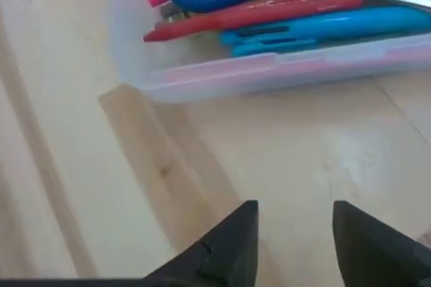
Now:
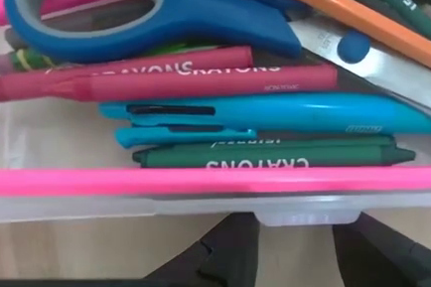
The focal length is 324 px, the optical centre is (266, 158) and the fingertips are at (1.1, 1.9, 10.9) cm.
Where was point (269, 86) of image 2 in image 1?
[319, 7]
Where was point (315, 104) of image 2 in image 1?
[351, 17]
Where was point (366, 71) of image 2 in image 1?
out of view
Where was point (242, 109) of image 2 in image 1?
[306, 25]
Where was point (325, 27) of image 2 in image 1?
out of view
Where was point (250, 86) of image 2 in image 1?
[309, 9]
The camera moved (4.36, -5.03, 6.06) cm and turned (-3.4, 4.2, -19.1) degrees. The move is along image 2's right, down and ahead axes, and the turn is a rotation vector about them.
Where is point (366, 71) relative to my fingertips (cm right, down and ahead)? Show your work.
Same point in image 1: out of view, so can't triangulate
Depth ≈ 10.1 cm
Right of the camera = (x − centre x) × depth / focal length = (366 − 266) × 10.1 / 324 = 3.1 cm
Down from the camera = (y − centre y) × depth / focal length = (71 − 158) × 10.1 / 324 = -2.7 cm
From the fingertips = (right, down, depth) − fingertips = (3.1, -2.7, 10.1) − (1.1, 1.9, 10.9) = (2.0, -4.6, -0.8) cm
If I closed now, would that point be between the fingertips? no
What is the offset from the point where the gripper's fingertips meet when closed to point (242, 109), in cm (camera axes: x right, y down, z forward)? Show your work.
Same point in image 1: (306, 25)
Lens distortion: small
Corrected for the turn = (306, 25) rotated by (3.4, -4.2, 19.1) degrees = (328, 21)
Shift in y = 21 − 109 = -88 px
Pixels from centre = 21 − 158 = -137 px
Depth = (focal length × move down − pixels from centre × move ahead) / shift = (324 × (-5.03) − (-137) × 6.06) / (-88) = (-1629.72 − (-830.22)) / (-88) = -799.5 / (-88) = 9.1 cm
Right of the camera = (x − centre x) × depth / focal length = (242 − 266) × 9.1 / 324 = -0.7 cm
Down from the camera = (y − centre y) × depth / focal length = (109 − 158) × 9.1 / 324 = -1.4 cm
From the fingertips = (right, down, depth) − fingertips = (-0.7, -1.4, 9.1) − (1.1, 1.9, 10.9) = (-1.8, -3.3, -1.8) cm
If I closed now, would that point be between the fingertips? no
